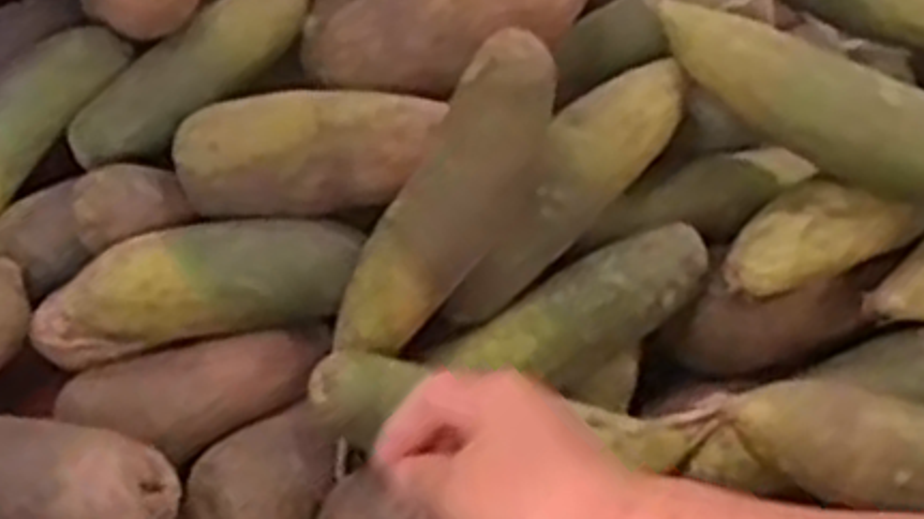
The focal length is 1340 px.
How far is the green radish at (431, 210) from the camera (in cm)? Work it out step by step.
Endpoints: (542, 42), (364, 351)
True size ≈ 18.3 cm
Size in the image = √((542 − 364)² + (351 − 42)²) = 357 px
Distance from the camera = focal length × true size ÷ size in the image = 1340 × 18.3 ÷ 357 = 68.7 cm
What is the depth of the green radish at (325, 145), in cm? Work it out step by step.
Endpoints: (170, 152), (425, 152)
True size ≈ 14.0 cm
Size in the image = 425 − 170 = 255 px
Distance from the camera = focal length × true size ÷ size in the image = 1340 × 14.0 ÷ 255 = 73.6 cm
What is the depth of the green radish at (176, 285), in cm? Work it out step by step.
Endpoints: (32, 318), (359, 247)
True size ≈ 18.4 cm
Size in the image = √((359 − 32)² + (318 − 247)²) = 335 px
Distance from the camera = focal length × true size ÷ size in the image = 1340 × 18.4 ÷ 335 = 73.6 cm
